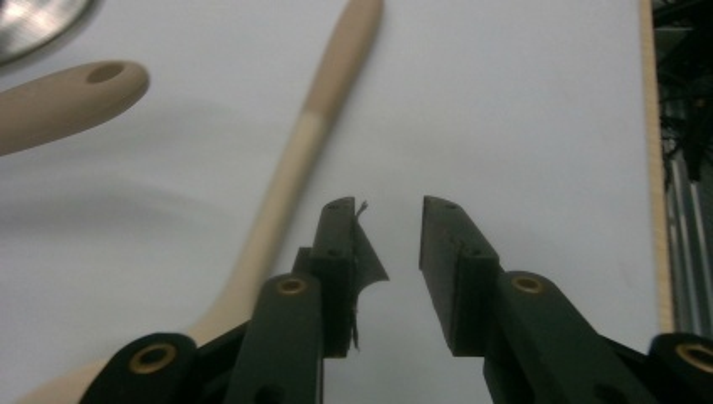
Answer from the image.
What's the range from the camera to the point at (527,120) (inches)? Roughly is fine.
9in
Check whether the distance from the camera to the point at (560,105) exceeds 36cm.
no
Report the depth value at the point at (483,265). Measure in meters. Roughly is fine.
0.07m
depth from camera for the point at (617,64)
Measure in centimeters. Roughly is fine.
24cm
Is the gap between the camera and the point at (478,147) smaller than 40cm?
yes
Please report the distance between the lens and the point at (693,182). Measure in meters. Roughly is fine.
0.69m
